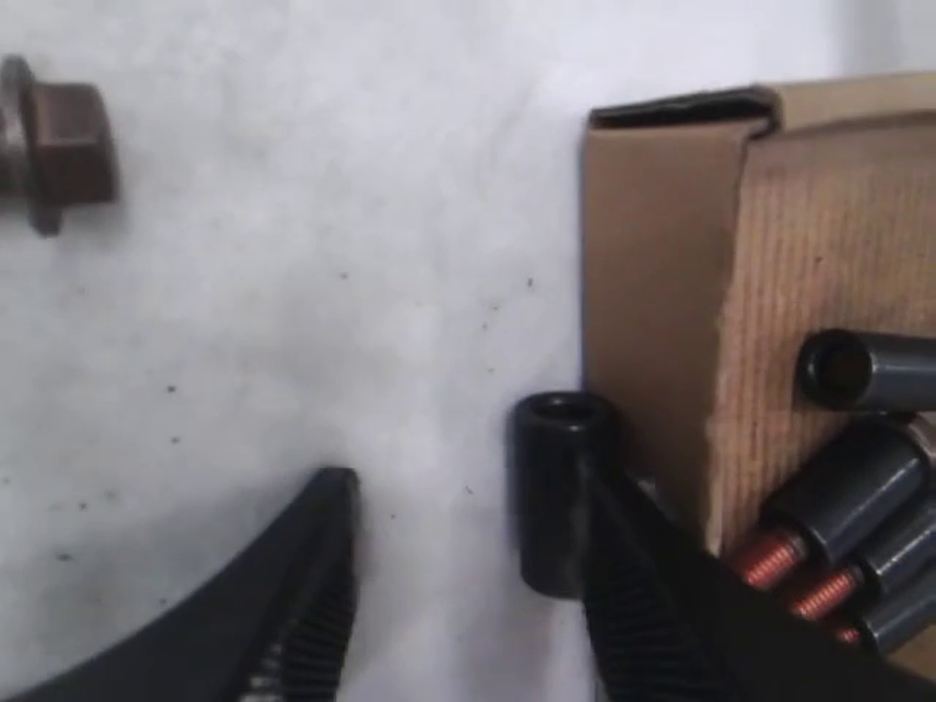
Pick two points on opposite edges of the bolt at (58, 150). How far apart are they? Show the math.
Actual span ≈ 1.8 cm
Edge pixels: (58, 84), (58, 231)
Apparent span = 231 - 84 = 147 px
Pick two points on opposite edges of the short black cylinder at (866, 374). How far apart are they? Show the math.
Actual span ≈ 1.6 cm
Edge pixels: (865, 410), (868, 333)
Apparent span = sqrt((868 - 865)^2 + (410 - 333)^2) = 77 px
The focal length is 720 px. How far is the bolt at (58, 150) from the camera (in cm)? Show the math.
Depth = focal length * actual span / apparent span = 720 * 1.8 / 147 = 8.8 cm
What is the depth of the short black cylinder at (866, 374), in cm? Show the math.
Depth = focal length * actual span / apparent span = 720 * 1.6 / 77 = 15.0 cm
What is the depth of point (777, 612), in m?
0.076
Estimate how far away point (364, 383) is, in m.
0.119
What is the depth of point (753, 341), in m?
0.156
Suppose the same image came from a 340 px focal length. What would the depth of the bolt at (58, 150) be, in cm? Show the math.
Depth = focal length * actual span / apparent span = 340 * 1.8 / 147 = 4.2 cm
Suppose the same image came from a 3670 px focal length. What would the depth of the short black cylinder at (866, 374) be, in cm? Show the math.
Depth = focal length * actual span / apparent span = 3670 * 1.6 / 77 = 76.3 cm
